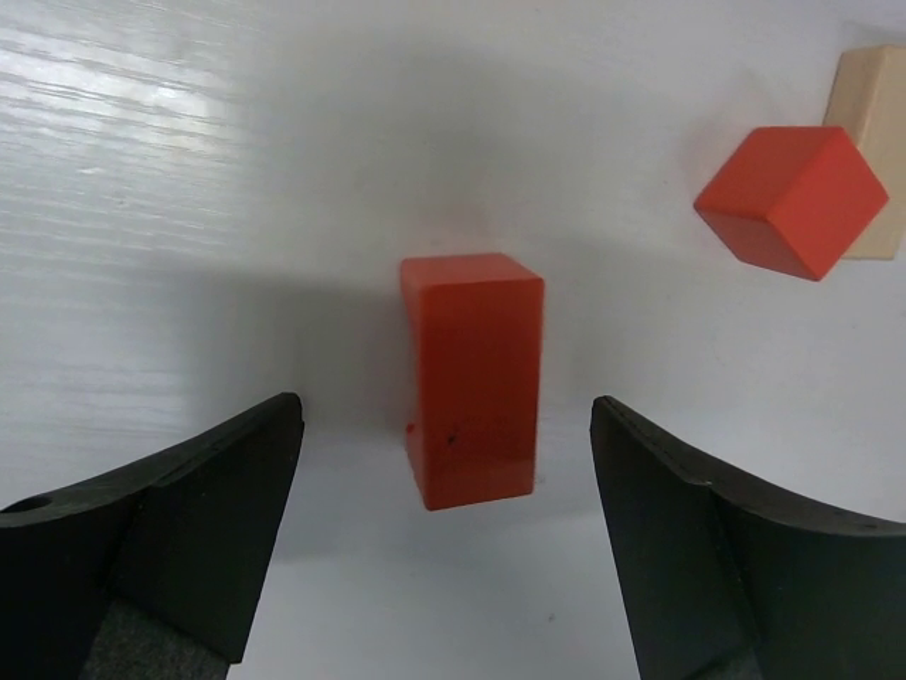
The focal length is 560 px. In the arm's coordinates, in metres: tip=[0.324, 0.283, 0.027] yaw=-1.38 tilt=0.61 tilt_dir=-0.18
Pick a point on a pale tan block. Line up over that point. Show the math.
Pale tan block: at (867, 105)
Spot straight below the gripper: (443, 407)
Gap right in the picture ≈ 0.123 m
Gap up in the picture ≈ 0.079 m
Picture right, in the arm's axes = (cos(yaw), sin(yaw)) = (cos(-1.38), sin(-1.38)) = (0.190, -0.982)
Picture up, in the arm's axes = (-sin(yaw), cos(yaw)) = (0.982, 0.190)
Move = gap right × picture right + gap up × picture up = 0.123 × (0.190, -0.982) + 0.079 × (0.982, 0.190) = (0.101, -0.106) m
Goal = tip + move = (0.324, 0.283) + (0.101, -0.106) = (0.425, 0.177) m
Length of the move = √(0.101² + (-0.106)²) = 0.146 m
Lined up already (within 0.02 m)? 0.146 ≥ 0.02, so no
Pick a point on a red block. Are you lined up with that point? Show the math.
Red block: at (797, 191)
Spot straight below the gripper: (443, 407)
Gap right in the picture ≈ 0.089 m
Gap up in the picture ≈ 0.056 m
Picture right, in the arm's axes = (cos(yaw), sin(yaw)) = (cos(-1.38), sin(-1.38)) = (0.190, -0.982)
Picture up, in the arm's axes = (-sin(yaw), cos(yaw)) = (0.982, 0.190)
Move = gap right × picture right + gap up × picture up = 0.089 × (0.190, -0.982) + 0.056 × (0.982, 0.190) = (0.072, -0.077) m
Goal = tip + move = (0.324, 0.283) + (0.072, -0.077) = (0.396, 0.206) m
Length of the move = √(0.072² + (-0.077)²) = 0.105 m
Lined up (within 0.02 m)? 0.105 ≥ 0.02, so no
